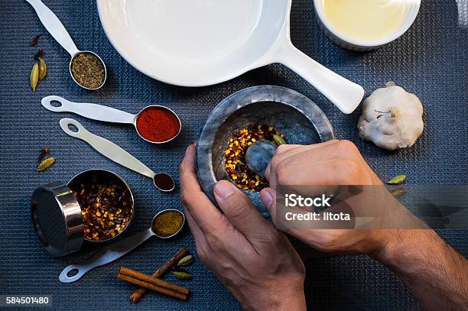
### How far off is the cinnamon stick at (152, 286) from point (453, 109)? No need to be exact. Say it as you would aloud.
thirty centimetres

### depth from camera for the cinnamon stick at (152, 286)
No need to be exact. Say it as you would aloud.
sixty-nine centimetres

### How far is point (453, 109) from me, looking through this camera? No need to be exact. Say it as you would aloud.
seventy-one centimetres

